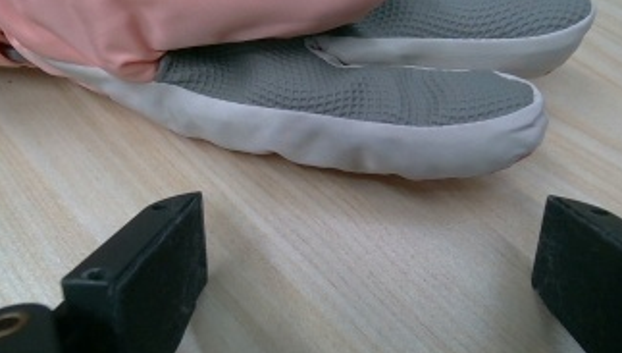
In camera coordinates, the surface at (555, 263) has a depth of 8 cm.
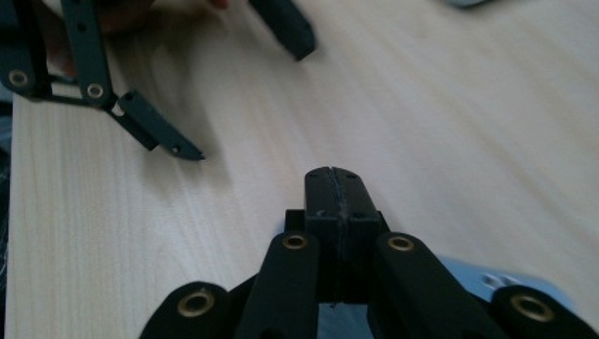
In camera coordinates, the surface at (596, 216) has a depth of 12 cm.
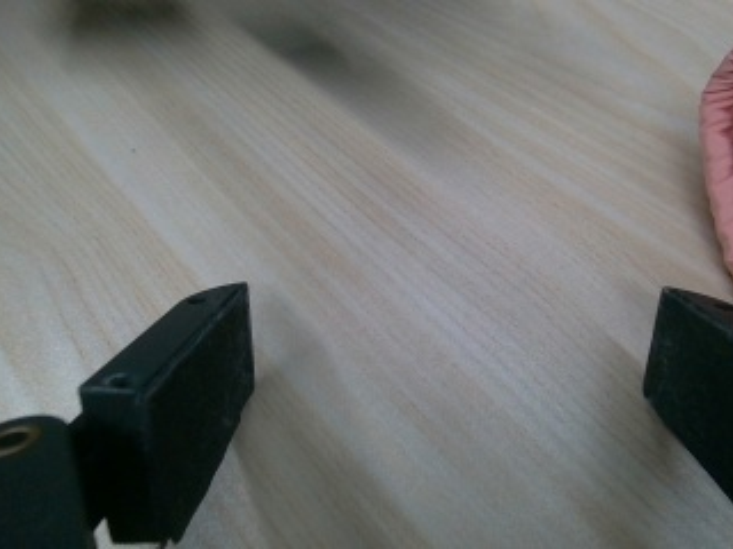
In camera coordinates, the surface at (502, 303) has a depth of 11 cm.
